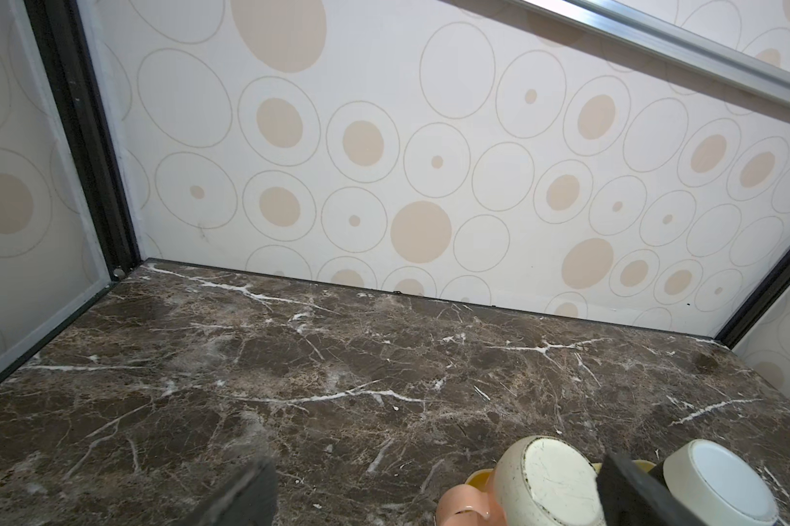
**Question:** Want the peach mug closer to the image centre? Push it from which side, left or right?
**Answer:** right

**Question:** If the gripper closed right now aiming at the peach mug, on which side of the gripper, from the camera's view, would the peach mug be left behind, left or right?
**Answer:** right

